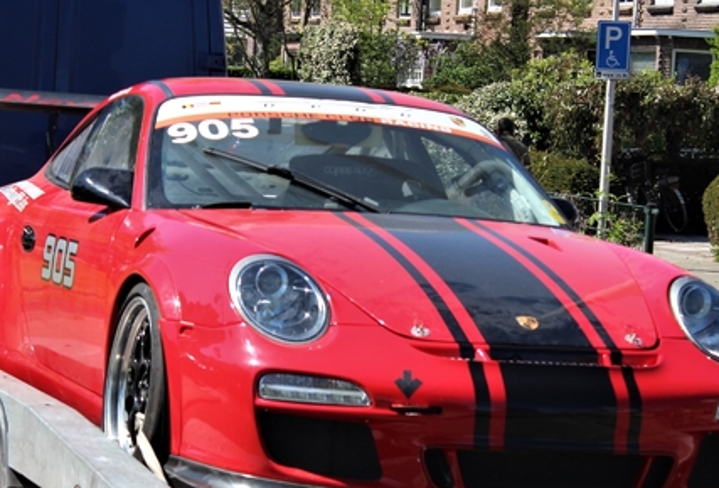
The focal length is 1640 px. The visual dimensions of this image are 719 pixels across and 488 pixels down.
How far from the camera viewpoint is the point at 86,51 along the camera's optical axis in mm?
9692

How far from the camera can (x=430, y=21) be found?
166 feet

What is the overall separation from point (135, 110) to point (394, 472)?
7.79 feet

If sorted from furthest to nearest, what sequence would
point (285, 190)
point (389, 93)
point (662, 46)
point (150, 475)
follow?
1. point (662, 46)
2. point (389, 93)
3. point (285, 190)
4. point (150, 475)

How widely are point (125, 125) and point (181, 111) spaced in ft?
1.28

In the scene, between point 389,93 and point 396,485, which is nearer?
point 396,485

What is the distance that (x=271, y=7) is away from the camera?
4067 centimetres

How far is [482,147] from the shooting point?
6.37 metres

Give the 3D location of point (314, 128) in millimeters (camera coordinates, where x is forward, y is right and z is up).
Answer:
(6045, -168, 426)

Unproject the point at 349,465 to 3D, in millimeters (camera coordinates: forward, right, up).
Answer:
(4456, -28, -605)

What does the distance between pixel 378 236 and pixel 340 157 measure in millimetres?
825

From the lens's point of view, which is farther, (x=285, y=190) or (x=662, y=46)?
(x=662, y=46)

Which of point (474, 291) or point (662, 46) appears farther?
point (662, 46)

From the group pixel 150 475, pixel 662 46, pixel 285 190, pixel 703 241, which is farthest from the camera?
pixel 662 46

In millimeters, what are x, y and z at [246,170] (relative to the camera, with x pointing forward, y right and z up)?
(5758, -397, 258)

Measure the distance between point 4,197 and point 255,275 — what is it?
273cm

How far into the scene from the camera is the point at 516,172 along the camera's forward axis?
20.6 ft

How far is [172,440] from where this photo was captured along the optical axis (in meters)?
4.71

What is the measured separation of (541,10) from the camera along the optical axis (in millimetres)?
40443

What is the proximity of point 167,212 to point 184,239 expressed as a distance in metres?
0.39

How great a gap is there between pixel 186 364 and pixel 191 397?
100mm

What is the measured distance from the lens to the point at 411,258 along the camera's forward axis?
4.99 metres

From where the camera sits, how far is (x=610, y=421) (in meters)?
4.56
